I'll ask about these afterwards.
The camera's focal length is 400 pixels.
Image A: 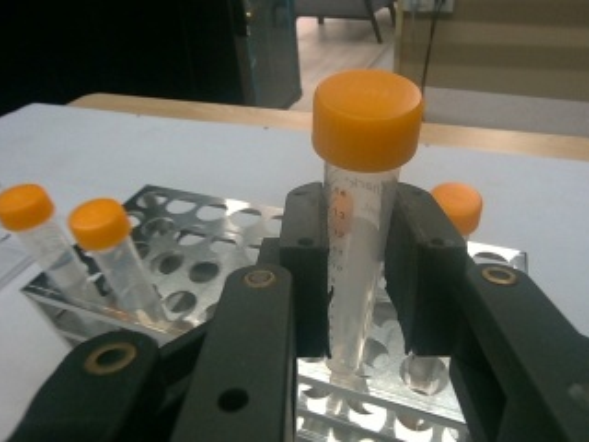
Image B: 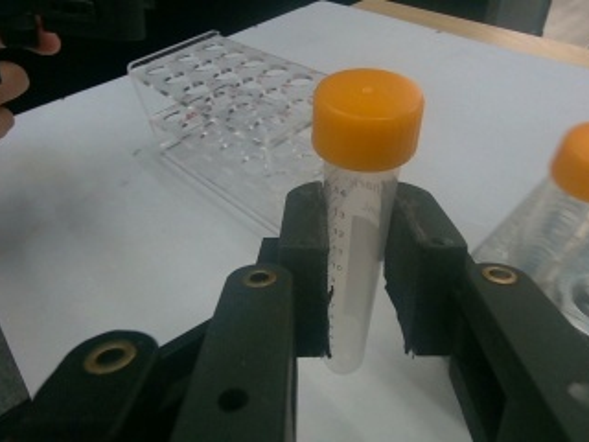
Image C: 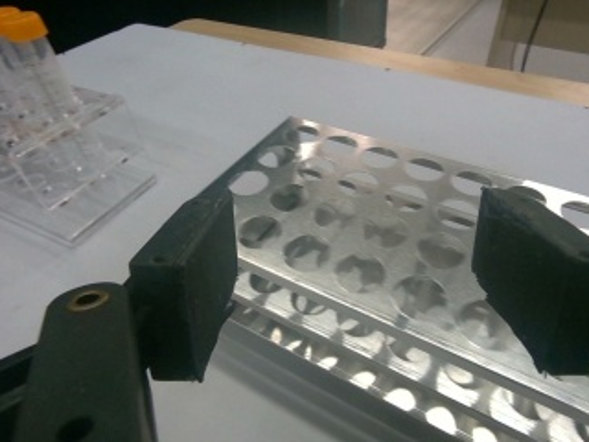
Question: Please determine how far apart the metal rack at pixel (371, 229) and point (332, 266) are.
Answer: 2.4 cm

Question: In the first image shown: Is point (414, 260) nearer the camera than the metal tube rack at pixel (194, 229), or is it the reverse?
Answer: Point (414, 260)

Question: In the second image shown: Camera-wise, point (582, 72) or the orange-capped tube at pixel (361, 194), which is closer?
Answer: The orange-capped tube at pixel (361, 194)

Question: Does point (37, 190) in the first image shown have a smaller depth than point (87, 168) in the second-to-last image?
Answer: Yes

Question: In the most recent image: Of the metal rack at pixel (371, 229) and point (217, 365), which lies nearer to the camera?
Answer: The metal rack at pixel (371, 229)

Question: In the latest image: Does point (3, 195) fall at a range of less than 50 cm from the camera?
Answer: Yes

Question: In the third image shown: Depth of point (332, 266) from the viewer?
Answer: 15.5 cm

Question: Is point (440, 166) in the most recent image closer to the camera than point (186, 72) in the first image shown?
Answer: Yes

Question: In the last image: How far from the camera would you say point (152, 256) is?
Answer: 7.5 cm

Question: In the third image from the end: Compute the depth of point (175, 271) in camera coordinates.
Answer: 21.1 cm

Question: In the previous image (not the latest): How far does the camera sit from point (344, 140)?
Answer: 7.2 cm

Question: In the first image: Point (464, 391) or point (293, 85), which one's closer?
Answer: Point (464, 391)

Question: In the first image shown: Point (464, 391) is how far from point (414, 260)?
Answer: 2.6 cm

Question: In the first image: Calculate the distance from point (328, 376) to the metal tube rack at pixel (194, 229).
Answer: 12.3 cm

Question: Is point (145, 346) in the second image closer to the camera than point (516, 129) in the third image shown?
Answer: Yes

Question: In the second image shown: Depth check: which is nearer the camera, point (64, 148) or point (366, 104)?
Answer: Point (366, 104)

